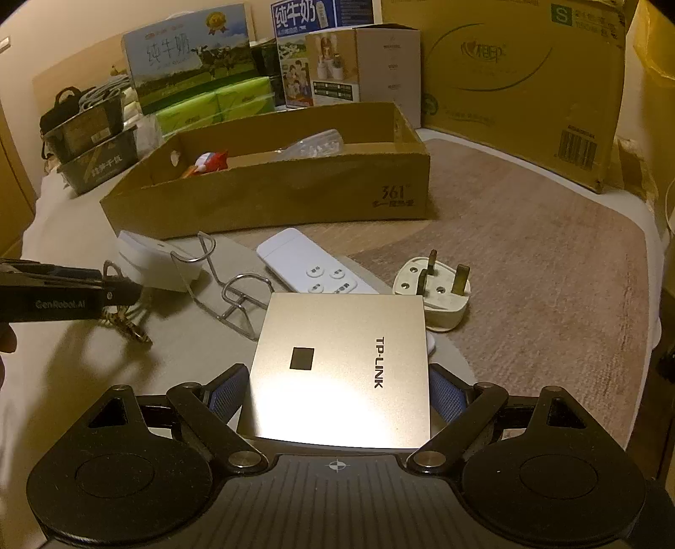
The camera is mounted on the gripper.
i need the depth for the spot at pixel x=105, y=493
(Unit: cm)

3.7

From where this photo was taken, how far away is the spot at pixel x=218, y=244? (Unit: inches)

10.9

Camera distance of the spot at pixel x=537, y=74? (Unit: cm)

27.7

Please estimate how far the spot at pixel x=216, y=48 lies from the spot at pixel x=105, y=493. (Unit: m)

0.744

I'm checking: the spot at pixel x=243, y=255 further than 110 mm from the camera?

yep

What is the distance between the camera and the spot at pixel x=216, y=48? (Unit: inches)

19.1

